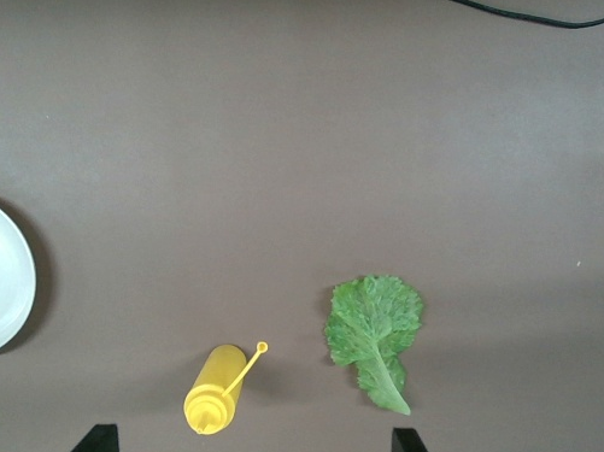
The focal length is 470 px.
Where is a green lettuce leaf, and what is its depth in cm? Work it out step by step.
Location: (374, 322)
Edges: (364, 389), (379, 277)
Apparent size = √((379 − 364)² + (389 − 277)²) = 113 px
Actual size ≈ 13.7 cm
Distance = focal length × actual size ÷ apparent size = 470 × 13.7 ÷ 113 = 57.0 cm
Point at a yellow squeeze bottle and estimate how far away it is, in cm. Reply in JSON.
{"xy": [212, 397], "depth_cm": 42.4}
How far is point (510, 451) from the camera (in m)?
0.59
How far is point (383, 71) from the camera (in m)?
0.53
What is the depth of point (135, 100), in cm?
53.0
